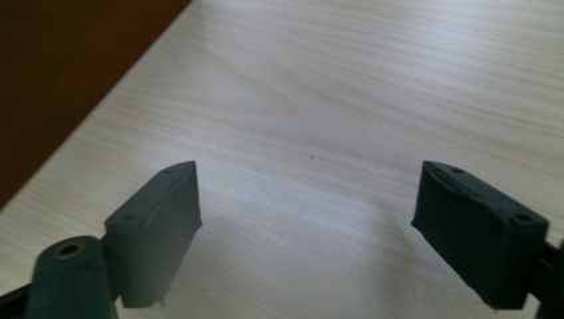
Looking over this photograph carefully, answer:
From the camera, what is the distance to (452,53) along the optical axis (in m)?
0.157

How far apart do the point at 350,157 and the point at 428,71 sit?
0.069 metres

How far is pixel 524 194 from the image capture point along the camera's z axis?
121mm

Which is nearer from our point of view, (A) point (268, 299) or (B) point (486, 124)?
(A) point (268, 299)

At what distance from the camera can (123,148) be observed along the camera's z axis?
0.132 metres

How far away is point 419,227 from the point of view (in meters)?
0.091

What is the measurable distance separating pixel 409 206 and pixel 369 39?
98 millimetres

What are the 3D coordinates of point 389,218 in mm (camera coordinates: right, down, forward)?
(43, 24, 116)

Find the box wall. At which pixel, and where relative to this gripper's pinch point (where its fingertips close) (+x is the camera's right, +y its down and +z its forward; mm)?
[59, 80], offset (-103, -40, 10)

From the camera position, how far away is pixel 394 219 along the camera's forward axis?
11.6 cm

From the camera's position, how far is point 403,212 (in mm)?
118

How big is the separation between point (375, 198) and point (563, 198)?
0.256 ft

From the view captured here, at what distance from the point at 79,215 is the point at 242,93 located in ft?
0.293

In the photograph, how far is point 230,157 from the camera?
0.424ft

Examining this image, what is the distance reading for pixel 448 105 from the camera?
0.464ft

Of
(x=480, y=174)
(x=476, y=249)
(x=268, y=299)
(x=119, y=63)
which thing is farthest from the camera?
(x=119, y=63)

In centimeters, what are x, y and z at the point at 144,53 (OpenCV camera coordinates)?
(-7.5, -5.8, 15.8)

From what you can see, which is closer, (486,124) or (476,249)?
(476,249)
